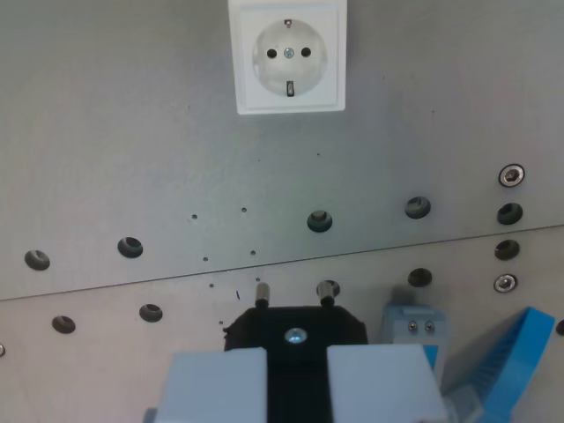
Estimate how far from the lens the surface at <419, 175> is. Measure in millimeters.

It's about 371 mm away.

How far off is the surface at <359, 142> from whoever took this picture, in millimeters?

Somewhere near 358 mm.

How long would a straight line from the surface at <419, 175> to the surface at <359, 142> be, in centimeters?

approx 5.0 cm

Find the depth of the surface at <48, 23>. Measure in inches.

About 12.7 in.

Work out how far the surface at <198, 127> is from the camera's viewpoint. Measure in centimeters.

35.2 cm from the camera.

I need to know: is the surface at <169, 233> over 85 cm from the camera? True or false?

false

